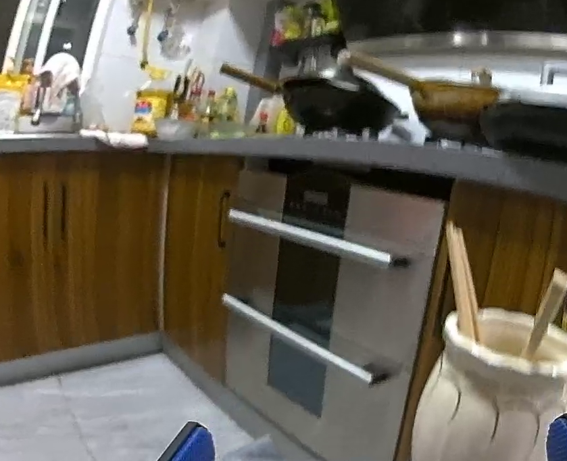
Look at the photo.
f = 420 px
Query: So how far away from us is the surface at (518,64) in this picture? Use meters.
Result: 1.011
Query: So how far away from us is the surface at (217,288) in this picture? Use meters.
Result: 1.148
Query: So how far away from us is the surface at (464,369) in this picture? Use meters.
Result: 0.188
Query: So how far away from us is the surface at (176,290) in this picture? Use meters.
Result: 1.380
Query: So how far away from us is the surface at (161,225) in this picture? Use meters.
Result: 1.447
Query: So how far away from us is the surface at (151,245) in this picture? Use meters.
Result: 1.437
